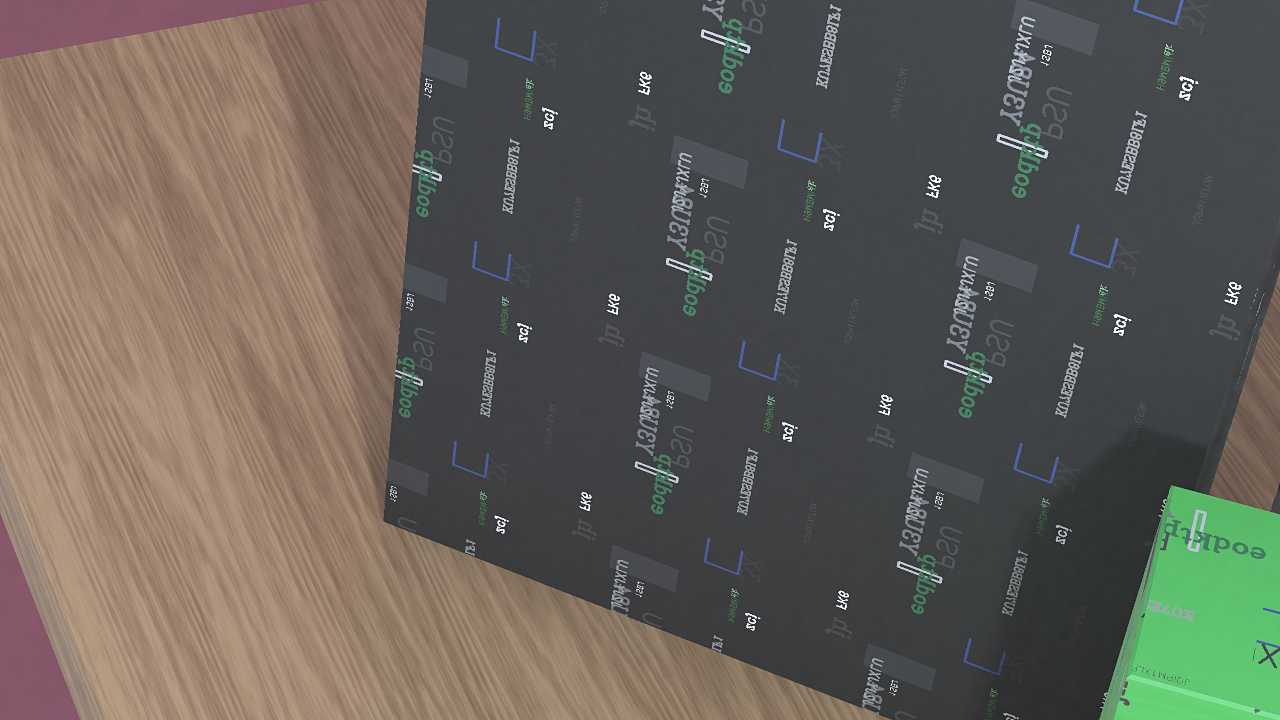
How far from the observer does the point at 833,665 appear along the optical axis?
1013 mm

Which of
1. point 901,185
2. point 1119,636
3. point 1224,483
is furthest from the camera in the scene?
point 1224,483

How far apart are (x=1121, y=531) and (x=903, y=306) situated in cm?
8.3

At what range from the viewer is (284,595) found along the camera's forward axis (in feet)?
3.371

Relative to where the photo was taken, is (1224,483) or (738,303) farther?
(1224,483)

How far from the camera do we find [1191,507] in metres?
0.858

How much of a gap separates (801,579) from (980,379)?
0.331 ft

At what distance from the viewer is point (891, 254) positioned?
907mm

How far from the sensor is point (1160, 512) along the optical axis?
0.927 meters

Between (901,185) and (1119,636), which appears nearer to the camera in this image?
(901,185)

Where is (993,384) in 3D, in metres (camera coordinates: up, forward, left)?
(-0.006, 0.921, -0.089)

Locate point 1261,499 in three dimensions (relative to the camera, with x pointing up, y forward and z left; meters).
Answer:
(-0.042, 1.095, -0.186)

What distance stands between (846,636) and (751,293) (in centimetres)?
11.9

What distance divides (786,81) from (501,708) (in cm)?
21.7

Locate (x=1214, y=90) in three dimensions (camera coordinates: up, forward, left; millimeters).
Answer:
(61, 835, -131)

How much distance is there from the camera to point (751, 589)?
1.006m

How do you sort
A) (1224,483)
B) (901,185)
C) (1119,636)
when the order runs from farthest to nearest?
(1224,483)
(1119,636)
(901,185)

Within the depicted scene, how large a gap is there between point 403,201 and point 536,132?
224 mm

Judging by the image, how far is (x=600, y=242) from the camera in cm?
94.4

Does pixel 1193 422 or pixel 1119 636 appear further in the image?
pixel 1119 636

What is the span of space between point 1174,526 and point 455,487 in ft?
0.815

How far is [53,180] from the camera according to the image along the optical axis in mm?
1137

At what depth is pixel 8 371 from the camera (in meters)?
1.077
